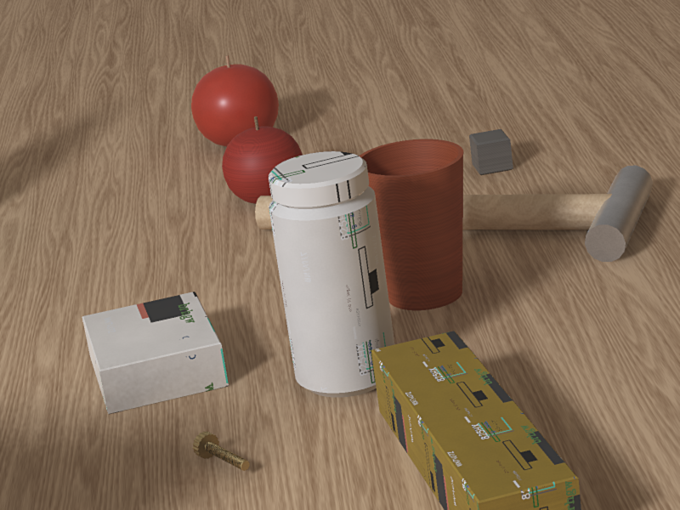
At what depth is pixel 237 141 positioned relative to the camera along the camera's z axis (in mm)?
1295

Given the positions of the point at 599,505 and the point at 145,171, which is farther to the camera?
the point at 145,171

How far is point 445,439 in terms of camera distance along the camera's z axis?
33.48 inches

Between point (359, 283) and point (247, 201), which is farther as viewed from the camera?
point (247, 201)

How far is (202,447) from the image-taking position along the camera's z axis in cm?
94.4

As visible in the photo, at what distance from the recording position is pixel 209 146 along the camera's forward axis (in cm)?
146.7

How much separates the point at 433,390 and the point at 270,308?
0.817 ft

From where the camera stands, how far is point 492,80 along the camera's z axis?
1.538 m

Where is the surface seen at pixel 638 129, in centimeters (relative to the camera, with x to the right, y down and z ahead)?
(23.7, -9.9, 136.3)

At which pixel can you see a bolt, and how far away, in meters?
[212, 447], 0.941 meters

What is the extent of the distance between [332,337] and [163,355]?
10.7 cm

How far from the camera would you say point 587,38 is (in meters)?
1.621

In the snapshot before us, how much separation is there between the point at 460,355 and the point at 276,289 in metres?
0.249

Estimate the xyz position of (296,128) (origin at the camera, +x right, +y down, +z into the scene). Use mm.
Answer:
(-38, -109, 1481)

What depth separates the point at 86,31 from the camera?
1.908 metres

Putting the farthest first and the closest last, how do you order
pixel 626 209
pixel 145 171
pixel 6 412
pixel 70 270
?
pixel 145 171 > pixel 70 270 > pixel 626 209 > pixel 6 412

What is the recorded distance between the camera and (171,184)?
138.7 cm

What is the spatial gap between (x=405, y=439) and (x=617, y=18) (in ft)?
2.810

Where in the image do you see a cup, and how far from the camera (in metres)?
(420, 219), 1.065 metres
